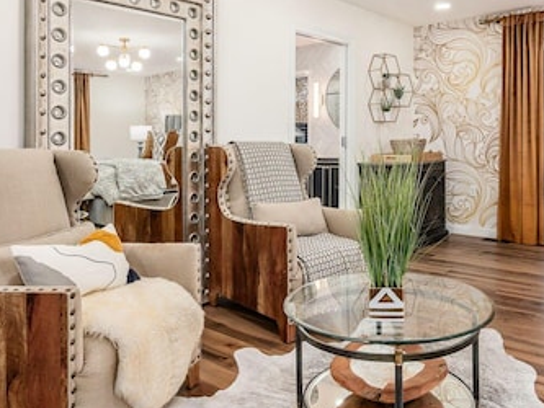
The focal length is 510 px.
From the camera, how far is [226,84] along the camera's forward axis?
365cm

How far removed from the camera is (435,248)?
191 inches

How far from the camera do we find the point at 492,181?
5.16 metres

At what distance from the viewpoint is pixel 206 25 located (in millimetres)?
3417

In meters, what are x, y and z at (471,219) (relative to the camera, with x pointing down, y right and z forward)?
(0.16, 2.17, 5.38)

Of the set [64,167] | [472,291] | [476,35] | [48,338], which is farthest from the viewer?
[476,35]

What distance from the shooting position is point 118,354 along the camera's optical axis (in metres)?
1.78

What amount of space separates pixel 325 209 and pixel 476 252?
2.00 meters

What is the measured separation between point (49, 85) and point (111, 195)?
70 cm

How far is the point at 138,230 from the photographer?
3281 mm

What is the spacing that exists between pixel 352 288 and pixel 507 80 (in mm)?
3661

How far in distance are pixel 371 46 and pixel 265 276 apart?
3.05m

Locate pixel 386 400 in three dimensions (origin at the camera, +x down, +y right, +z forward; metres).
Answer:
(0.67, 0.40, 1.79)

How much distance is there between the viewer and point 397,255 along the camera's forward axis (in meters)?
1.75

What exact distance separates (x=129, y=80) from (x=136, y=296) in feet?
5.26

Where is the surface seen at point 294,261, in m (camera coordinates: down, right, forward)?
(0.30, 0.14, 2.82)

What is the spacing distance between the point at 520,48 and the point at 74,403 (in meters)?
4.78

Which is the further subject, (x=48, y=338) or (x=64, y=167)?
(x=64, y=167)

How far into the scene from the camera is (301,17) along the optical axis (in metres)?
4.21

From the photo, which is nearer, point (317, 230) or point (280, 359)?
point (280, 359)

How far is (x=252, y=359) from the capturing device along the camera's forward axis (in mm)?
2555

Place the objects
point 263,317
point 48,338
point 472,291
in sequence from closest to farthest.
point 48,338 < point 472,291 < point 263,317
